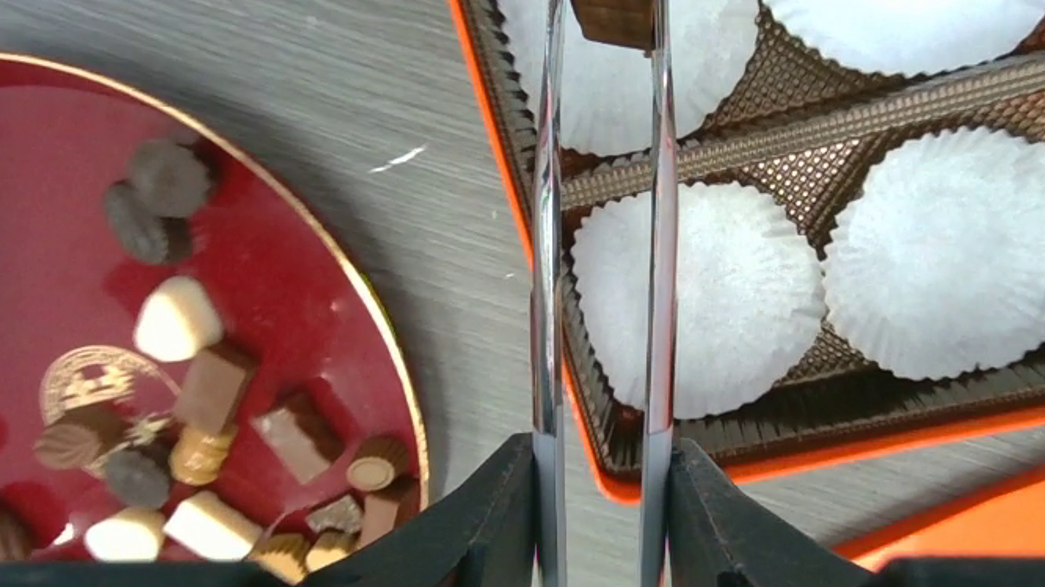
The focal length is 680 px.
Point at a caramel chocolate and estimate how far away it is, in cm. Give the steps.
Position in the image: (87, 430)
Endpoints: (44, 464), (114, 411)
Apparent size = √((114 − 44)² + (464 − 411)²) = 88 px
Actual size ≈ 3.7 cm
Depth = focal length × actual size ÷ apparent size = 680 × 3.7 ÷ 88 = 28.6 cm
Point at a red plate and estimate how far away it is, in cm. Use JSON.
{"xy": [55, 123], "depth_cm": 26.1}
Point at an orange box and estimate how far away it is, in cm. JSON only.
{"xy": [844, 415], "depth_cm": 24.7}
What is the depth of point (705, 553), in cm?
9.3
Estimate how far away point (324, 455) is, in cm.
28.6
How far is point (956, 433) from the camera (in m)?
0.224
